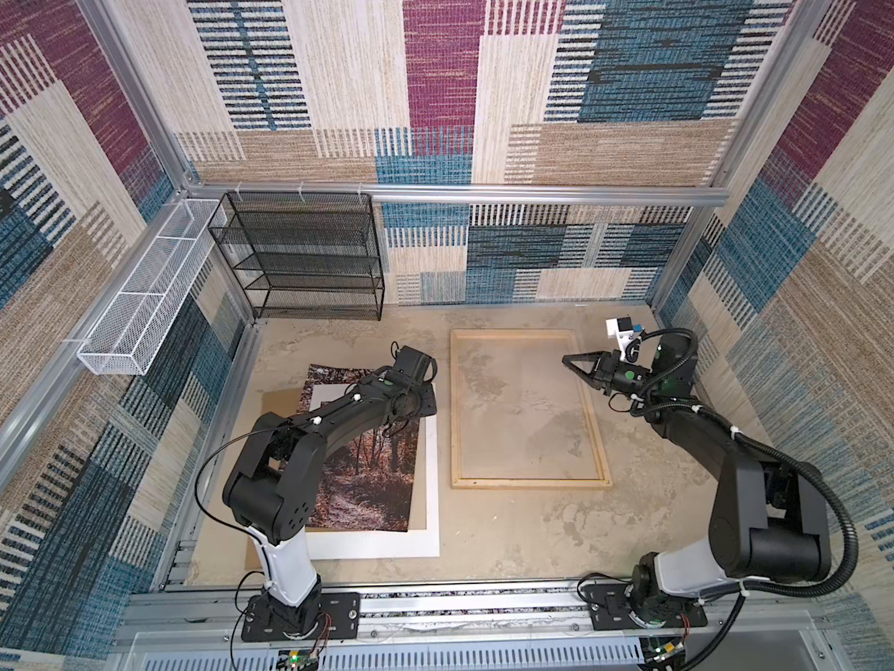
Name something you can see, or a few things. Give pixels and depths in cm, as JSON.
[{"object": "aluminium mounting rail", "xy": [418, 631], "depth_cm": 73.8}, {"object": "black wire mesh shelf", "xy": [298, 255], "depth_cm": 112.7}]
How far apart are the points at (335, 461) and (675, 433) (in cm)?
66.8
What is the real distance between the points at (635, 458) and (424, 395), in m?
0.50
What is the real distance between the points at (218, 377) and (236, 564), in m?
0.49
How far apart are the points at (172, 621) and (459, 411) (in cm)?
67.3
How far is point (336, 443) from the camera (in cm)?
57.0
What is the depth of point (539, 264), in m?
1.18
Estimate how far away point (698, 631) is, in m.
0.74
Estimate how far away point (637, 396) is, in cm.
72.2
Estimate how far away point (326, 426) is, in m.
0.54
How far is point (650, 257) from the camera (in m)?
1.16
